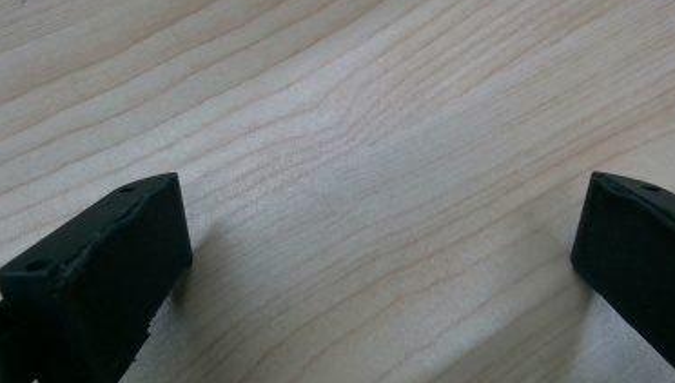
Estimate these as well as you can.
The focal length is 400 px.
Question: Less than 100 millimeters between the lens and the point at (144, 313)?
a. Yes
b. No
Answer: a. Yes

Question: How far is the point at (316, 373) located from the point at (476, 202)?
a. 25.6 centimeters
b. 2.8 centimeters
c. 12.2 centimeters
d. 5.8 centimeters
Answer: d. 5.8 centimeters

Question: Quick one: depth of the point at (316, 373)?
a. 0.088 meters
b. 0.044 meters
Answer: a. 0.088 meters

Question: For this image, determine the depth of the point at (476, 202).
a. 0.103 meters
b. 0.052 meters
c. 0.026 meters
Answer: a. 0.103 meters

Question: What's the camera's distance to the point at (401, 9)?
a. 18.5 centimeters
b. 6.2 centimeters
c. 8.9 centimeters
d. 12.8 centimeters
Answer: d. 12.8 centimeters

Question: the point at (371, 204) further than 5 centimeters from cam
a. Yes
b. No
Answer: a. Yes

